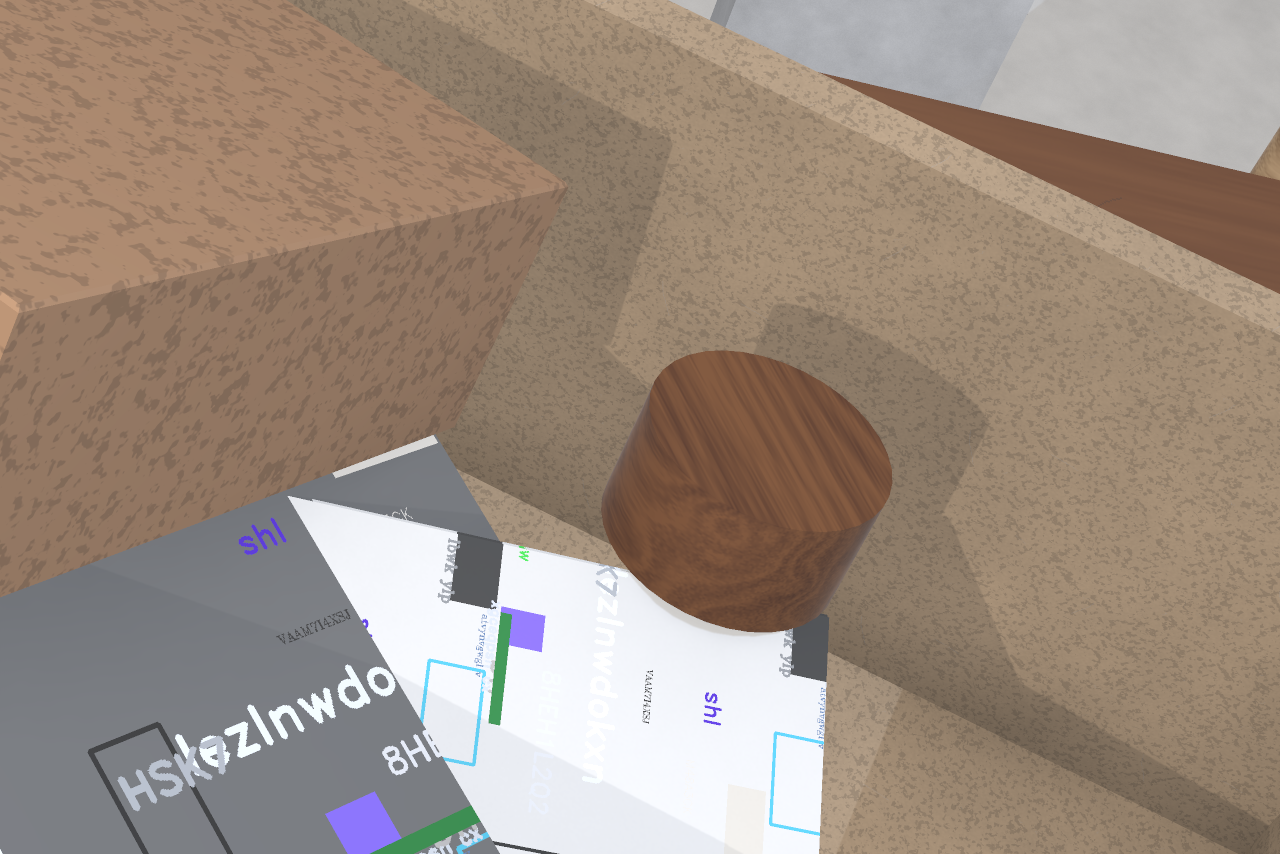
Prompt: What depth does the camera see the spot at pixel (x=959, y=195) at?
Response: ~54.3 cm.

Prompt: Is the spot at pixel (x=725, y=770) or the spot at pixel (x=987, y=710) the nearer one?
Response: The spot at pixel (x=725, y=770).

Prompt: Is the spot at pixel (x=887, y=19) more remote from the camera than the spot at pixel (x=781, y=100)? Yes or no?
Response: Yes.

Prompt: depth from camera for the cylinder at pixel (x=745, y=491)
Response: ~50.3 cm.

